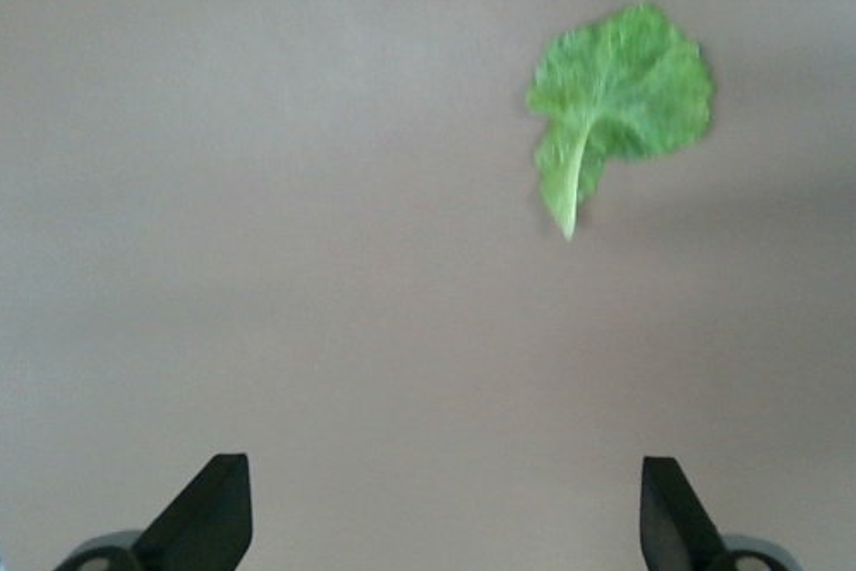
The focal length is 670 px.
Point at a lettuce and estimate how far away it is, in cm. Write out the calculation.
Pixel: (625, 86)
Opposite edges: (535, 158), (689, 40)
Apparent size = √((689 - 535)² + (158 - 40)²) = 194 px
Physical size ≈ 14.0 cm
Depth = focal length × physical size / apparent size = 670 × 14.0 / 194 = 48.4 cm
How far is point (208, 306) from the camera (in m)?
0.59
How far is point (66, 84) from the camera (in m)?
0.56
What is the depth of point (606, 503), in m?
0.59
